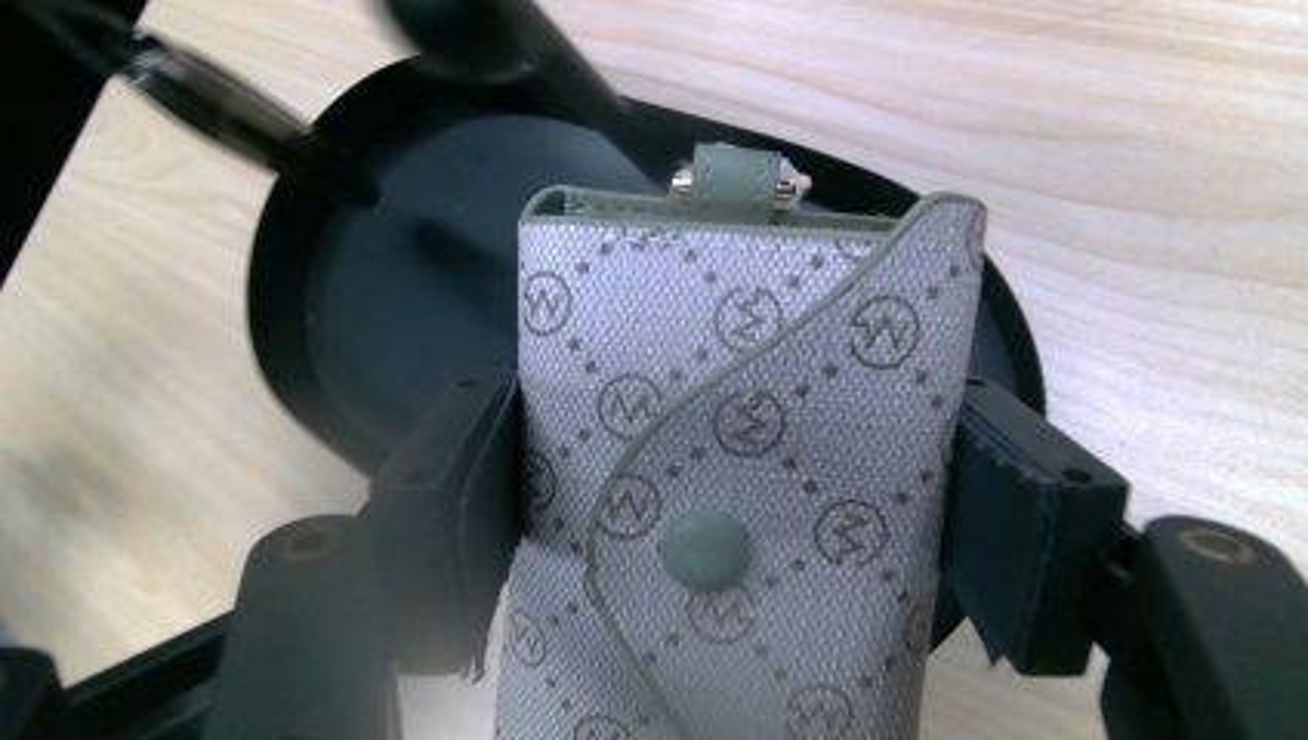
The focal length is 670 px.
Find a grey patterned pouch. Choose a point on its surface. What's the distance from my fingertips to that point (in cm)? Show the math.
Where the fingertips would meet: at (706, 408), depth ≈ 11.2 cm
Grey patterned pouch: at (748, 331), depth ≈ 7.9 cm
Forward = object depth − fingertip depth = 7.9 − 11.2 = -3.3 cm
Right of the fingertips ≈ 0.2 cm
Down from the fingertips ≈ -1.1 cm
Total distance = √(forward² + right² + down²) = √((-3.3)² + 0.2² + (-1.1)²) = 3.5 cm
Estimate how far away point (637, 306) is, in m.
0.08
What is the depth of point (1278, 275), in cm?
16.9
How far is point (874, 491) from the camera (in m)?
0.08
